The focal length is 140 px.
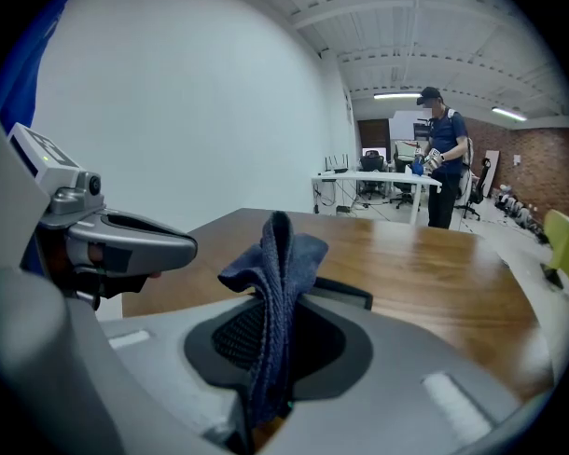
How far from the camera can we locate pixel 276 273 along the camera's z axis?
103 mm

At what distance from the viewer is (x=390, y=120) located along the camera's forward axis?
2815mm

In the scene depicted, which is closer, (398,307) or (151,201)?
(398,307)

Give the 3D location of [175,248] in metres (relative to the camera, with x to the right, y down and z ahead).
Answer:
(-0.087, 0.017, 0.096)

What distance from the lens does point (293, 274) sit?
10.7cm

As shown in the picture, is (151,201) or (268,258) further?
(151,201)

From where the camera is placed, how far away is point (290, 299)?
9.7 cm

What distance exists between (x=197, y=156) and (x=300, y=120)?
120.3 cm

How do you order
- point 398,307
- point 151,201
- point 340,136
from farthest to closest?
1. point 340,136
2. point 151,201
3. point 398,307

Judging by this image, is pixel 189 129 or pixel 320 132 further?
pixel 320 132

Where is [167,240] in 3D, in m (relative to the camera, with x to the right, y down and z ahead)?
(-0.094, 0.011, 0.094)

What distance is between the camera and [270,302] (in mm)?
92

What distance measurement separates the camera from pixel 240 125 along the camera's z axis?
752mm

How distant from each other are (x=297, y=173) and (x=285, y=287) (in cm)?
143.1

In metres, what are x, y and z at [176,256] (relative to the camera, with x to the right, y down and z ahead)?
(-0.088, 0.024, 0.097)

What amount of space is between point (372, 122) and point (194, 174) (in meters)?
4.850

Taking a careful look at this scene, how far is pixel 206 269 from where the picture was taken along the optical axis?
34.6 centimetres

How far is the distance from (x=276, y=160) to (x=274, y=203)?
36.3cm

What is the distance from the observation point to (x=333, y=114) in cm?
200.2

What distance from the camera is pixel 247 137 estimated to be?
0.824 meters

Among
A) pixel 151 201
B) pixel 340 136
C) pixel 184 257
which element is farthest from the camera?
pixel 340 136

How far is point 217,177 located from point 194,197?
176mm

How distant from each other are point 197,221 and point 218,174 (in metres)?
0.287
